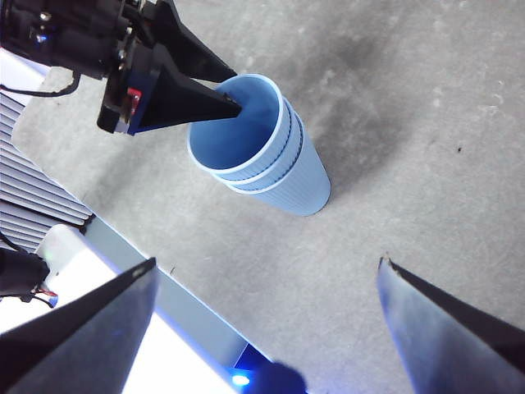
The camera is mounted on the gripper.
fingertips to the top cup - 21.0 cm
